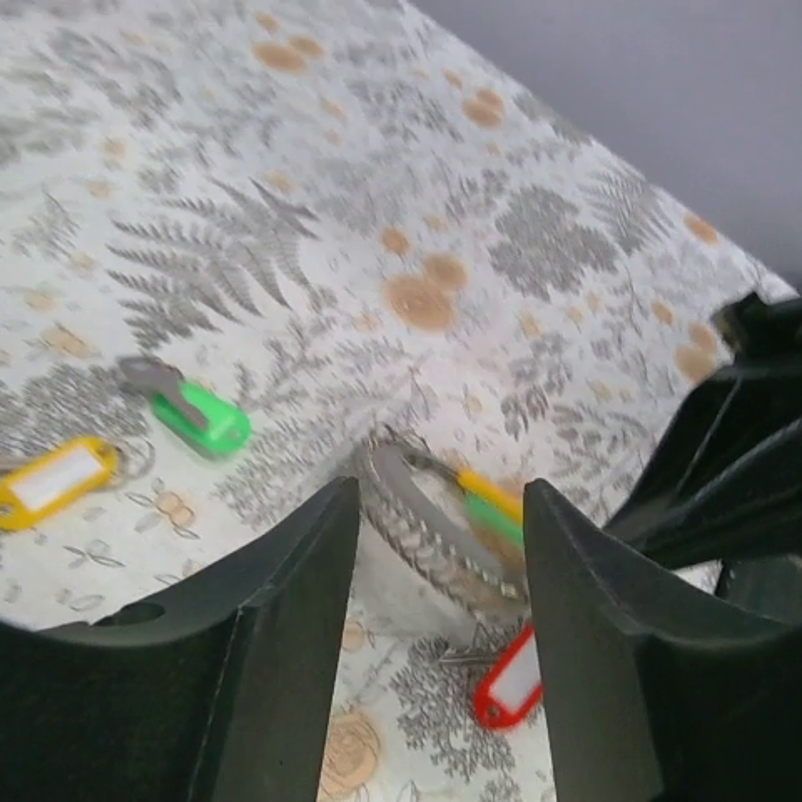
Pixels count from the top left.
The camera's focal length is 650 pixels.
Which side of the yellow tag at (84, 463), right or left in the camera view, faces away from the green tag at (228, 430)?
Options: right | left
left
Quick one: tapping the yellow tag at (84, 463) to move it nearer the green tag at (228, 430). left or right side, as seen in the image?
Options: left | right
left
